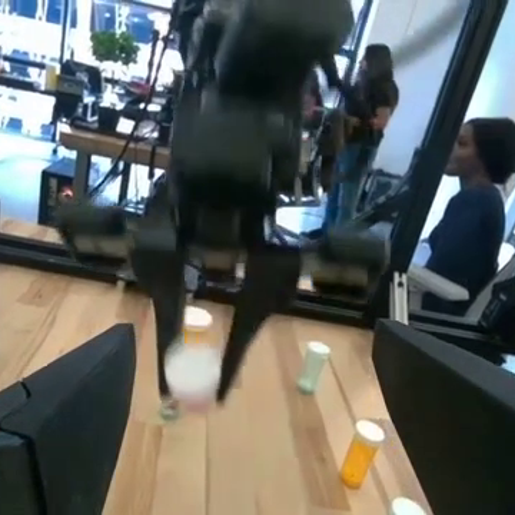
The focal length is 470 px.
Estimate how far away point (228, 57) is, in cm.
21.8
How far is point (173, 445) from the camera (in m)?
0.442
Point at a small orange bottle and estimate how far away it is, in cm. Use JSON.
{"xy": [368, 431], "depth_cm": 42.6}
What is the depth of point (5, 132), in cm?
415.5
